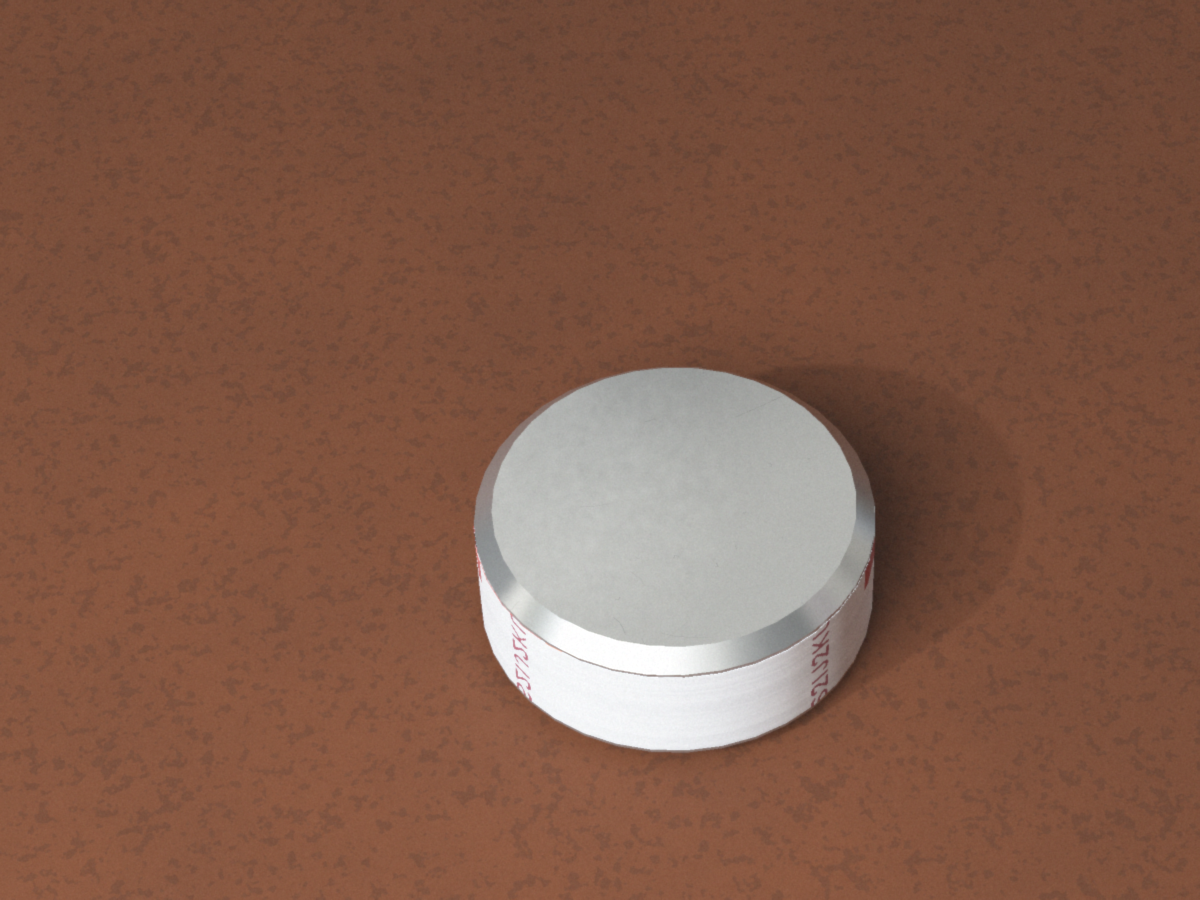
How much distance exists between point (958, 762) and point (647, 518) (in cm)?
8.3

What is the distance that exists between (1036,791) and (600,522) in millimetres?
107

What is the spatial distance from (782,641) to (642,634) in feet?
0.094

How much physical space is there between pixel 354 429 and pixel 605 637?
0.113 metres

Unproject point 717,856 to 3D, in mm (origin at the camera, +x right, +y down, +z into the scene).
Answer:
(24, 84, 656)

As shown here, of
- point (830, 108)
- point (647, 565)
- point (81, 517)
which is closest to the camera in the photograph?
point (647, 565)

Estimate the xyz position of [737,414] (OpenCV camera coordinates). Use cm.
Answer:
(3.0, -0.8, 68.9)

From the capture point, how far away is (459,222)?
780 mm

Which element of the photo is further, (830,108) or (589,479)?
(830,108)

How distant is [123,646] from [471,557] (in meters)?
0.079

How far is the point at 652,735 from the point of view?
0.665 m

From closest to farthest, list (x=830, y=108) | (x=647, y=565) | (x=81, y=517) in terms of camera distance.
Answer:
1. (x=647, y=565)
2. (x=81, y=517)
3. (x=830, y=108)

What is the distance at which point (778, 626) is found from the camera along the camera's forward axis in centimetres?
65.1

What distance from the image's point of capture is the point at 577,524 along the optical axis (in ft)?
2.199

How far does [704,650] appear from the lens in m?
0.648

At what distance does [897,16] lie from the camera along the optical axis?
2.702 ft

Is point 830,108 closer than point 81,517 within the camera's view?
No

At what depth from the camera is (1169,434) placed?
727 mm

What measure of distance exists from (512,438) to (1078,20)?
0.221m

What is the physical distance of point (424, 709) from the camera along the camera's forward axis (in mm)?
684

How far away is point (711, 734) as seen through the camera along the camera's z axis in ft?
2.181

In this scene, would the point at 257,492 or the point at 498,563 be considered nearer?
the point at 498,563

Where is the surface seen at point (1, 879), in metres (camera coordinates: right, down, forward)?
(-0.124, 0.089, 0.659)
